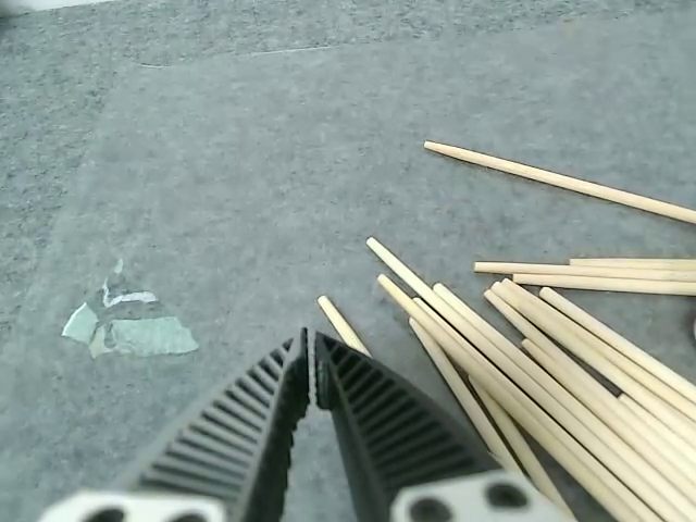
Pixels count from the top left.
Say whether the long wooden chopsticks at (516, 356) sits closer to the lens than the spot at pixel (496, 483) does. no
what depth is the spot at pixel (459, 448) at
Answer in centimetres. Close to 8.6 centimetres.
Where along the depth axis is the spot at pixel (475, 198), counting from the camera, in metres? About 0.253 metres.
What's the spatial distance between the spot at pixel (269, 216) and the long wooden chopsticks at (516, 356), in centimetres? ~14.1 centimetres
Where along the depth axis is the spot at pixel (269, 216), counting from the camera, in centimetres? Approximately 26.2 centimetres.
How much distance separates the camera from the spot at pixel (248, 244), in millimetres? Estimated at 253 millimetres.
